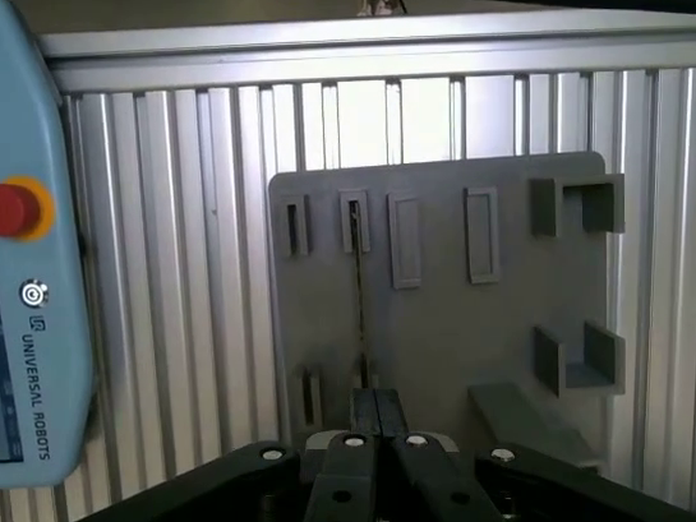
[INFO] camera range to the pale blue teach pendant at column 5, row 257: 28.1 centimetres.
[INFO] the pale blue teach pendant at column 5, row 257–the grey fixture plate at column 439, row 323 distance: 26.1 centimetres.
[INFO] depth of pixel column 124, row 424: 33.8 centimetres.
[INFO] estimated depth of the grey fixture plate at column 439, row 323: 32.2 centimetres.
